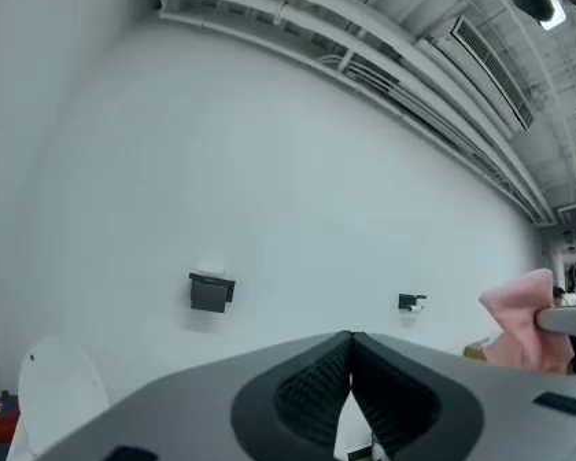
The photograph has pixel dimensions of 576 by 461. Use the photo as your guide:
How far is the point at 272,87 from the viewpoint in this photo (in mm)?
1155

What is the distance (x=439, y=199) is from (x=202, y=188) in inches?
65.54

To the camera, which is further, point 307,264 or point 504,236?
point 504,236

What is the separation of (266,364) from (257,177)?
39.84 inches

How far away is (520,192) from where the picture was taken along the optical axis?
5.630ft

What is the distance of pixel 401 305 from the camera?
108.9 centimetres

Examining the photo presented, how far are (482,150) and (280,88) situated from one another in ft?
6.628

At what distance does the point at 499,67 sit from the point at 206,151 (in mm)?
2008

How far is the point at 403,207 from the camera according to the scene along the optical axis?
1.246 meters

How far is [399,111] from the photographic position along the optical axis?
1307 millimetres

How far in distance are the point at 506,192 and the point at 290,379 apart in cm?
323.8

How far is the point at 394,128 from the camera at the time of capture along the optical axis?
54.35 inches

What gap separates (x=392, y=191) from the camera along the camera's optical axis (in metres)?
1.245

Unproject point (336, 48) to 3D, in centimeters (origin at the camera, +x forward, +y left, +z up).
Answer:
(130.8, -29.2, 144.5)

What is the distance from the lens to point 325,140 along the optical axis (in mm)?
1179

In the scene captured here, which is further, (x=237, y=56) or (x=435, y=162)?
(x=435, y=162)

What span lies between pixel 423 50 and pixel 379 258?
4.604ft

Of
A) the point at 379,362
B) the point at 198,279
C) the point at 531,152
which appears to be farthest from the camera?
the point at 531,152

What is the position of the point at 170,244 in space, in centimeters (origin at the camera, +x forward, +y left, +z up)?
(88.1, 50.4, -5.9)

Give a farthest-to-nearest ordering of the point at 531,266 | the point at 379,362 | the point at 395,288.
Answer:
1. the point at 531,266
2. the point at 395,288
3. the point at 379,362

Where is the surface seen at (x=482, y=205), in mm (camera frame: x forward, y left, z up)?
(1598, -2060, 297)

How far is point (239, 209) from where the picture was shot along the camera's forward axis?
3.218 feet

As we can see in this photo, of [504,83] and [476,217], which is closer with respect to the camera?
[504,83]
